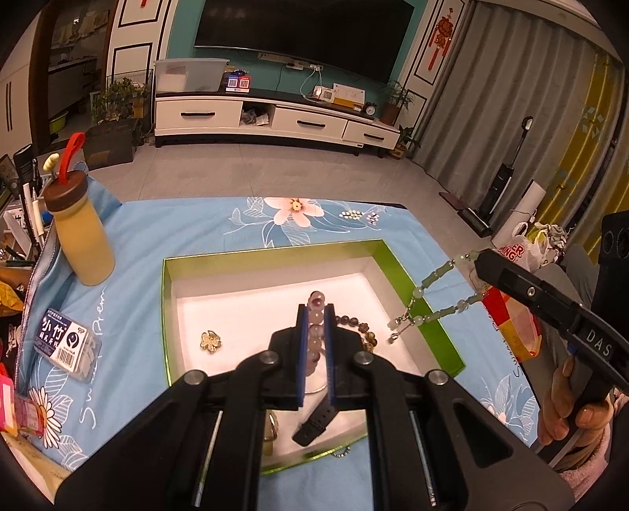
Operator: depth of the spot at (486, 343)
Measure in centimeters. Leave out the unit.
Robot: 32.9
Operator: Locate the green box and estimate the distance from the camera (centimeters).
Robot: (440, 344), 23.8 cm
